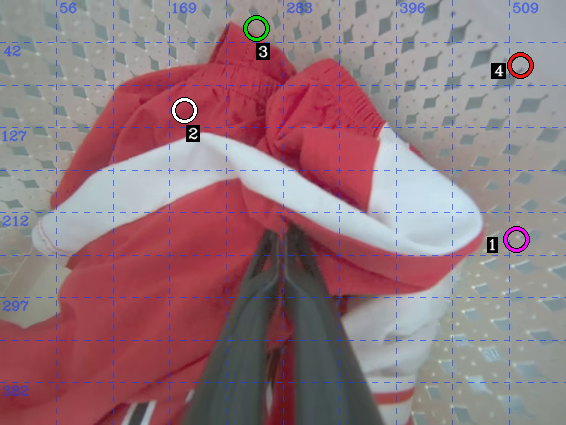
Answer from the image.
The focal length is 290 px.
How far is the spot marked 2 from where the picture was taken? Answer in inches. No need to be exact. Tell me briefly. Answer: Roughly 7 inches.
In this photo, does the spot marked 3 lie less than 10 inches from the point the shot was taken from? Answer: yes
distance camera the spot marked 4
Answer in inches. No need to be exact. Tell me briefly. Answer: It's about 4 inches away.
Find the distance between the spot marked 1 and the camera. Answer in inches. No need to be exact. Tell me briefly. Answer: 5 inches.
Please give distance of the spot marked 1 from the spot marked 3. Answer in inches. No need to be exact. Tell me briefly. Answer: It's about 7 inches.
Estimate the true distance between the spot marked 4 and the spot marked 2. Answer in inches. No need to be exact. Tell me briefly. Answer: Straight line: 6 inches.
